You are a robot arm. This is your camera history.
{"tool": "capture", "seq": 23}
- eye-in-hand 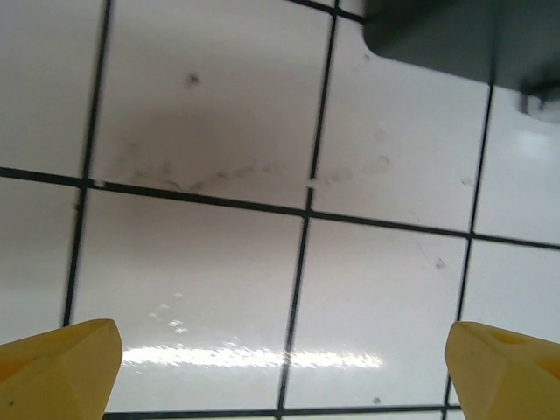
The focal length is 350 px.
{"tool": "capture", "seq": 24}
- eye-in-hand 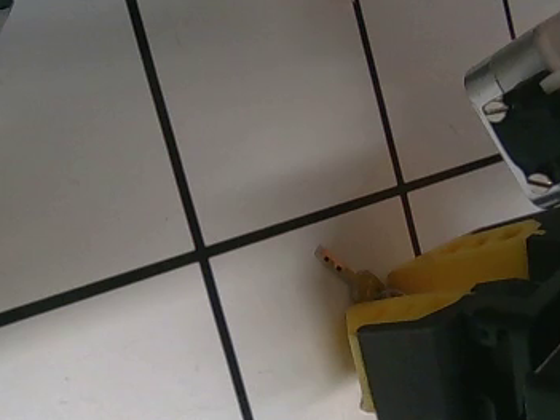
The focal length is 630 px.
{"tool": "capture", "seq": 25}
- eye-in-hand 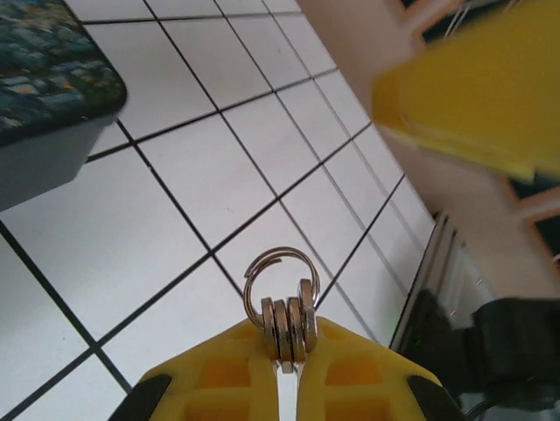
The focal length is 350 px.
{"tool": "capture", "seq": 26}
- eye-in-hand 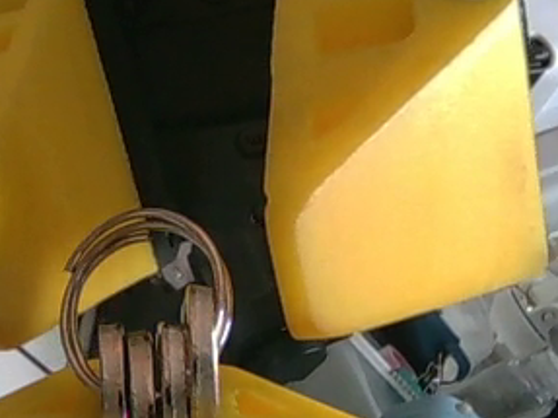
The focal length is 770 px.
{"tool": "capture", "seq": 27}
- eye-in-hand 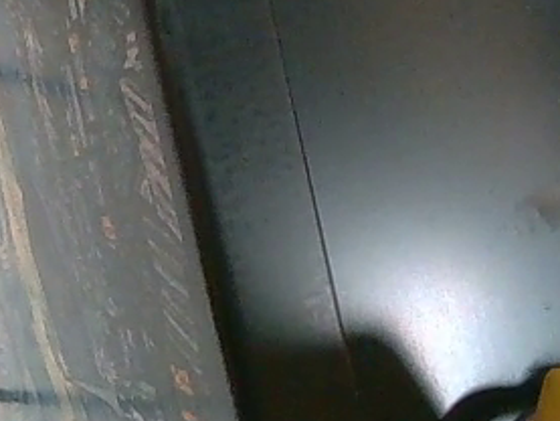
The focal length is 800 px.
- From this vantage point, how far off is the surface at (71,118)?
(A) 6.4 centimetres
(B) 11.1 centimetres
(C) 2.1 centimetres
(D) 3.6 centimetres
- B
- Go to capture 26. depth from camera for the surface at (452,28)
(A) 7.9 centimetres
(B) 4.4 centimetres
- A
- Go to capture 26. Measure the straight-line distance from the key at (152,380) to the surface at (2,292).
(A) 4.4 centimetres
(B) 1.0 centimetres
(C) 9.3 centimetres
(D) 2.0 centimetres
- D
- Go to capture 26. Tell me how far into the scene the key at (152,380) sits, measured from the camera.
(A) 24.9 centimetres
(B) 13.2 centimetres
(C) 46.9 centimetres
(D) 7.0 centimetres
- D
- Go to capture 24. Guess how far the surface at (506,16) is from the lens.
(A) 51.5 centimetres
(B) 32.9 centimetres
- B
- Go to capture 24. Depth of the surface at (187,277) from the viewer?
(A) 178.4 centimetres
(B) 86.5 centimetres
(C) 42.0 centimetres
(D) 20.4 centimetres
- D
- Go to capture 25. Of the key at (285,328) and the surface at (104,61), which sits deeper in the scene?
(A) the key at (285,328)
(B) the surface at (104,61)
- B
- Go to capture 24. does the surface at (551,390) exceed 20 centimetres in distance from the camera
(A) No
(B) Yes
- A
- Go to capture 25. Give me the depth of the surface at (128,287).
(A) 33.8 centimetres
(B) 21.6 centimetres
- B
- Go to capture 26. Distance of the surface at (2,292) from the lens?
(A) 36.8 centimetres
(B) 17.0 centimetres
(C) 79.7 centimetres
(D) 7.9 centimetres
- D
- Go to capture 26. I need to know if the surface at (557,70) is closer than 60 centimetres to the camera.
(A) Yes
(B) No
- A
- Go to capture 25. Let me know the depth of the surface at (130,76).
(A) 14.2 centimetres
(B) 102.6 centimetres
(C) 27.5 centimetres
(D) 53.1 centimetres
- C
